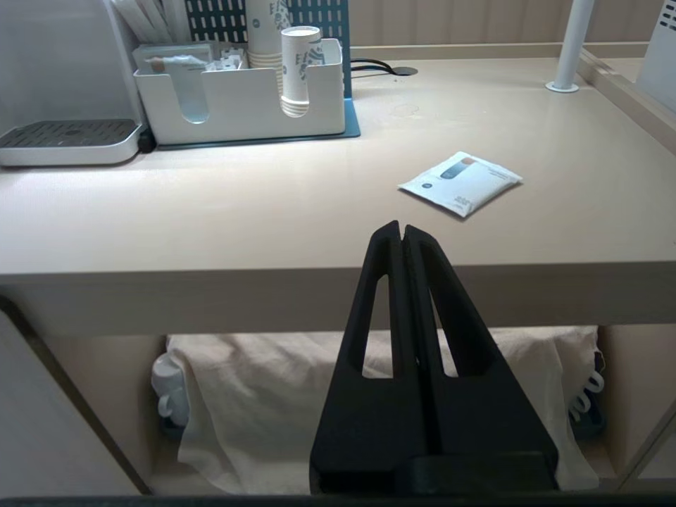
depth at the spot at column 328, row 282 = 46.2 cm
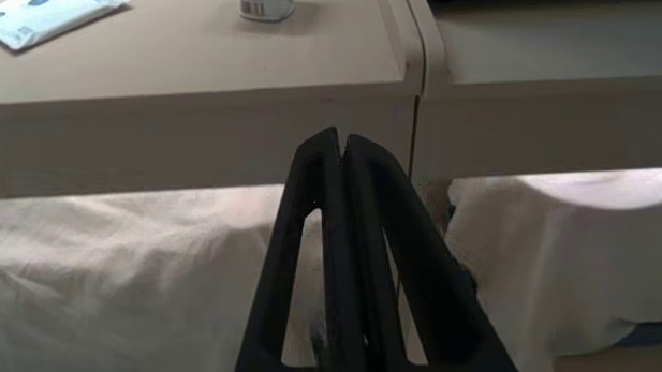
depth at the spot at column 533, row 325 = 88.8 cm
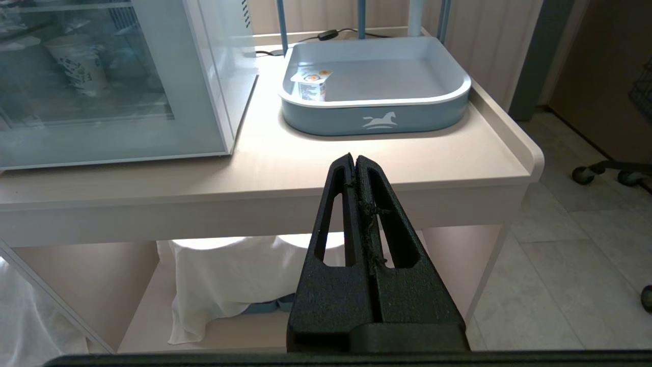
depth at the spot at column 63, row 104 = 45.1 cm
